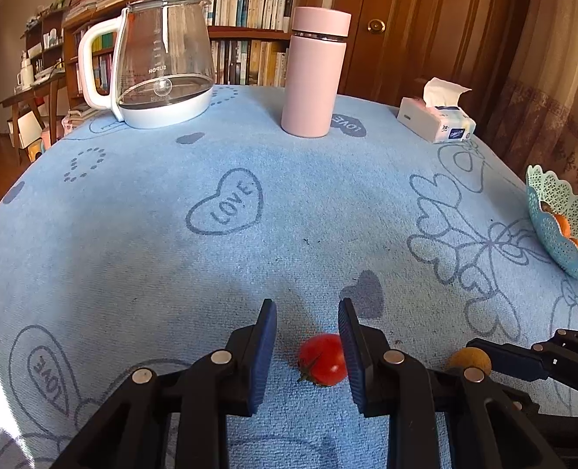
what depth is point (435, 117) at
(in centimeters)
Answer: The camera is 34.3 cm from point (435, 117).
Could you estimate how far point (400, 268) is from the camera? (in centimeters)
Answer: The depth is 18.5 cm.
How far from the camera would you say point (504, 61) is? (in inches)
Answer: 26.8 in from the camera.
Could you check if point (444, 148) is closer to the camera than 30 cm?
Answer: No
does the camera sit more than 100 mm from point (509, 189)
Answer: Yes
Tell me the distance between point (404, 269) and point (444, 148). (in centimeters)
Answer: approx 28.3 cm
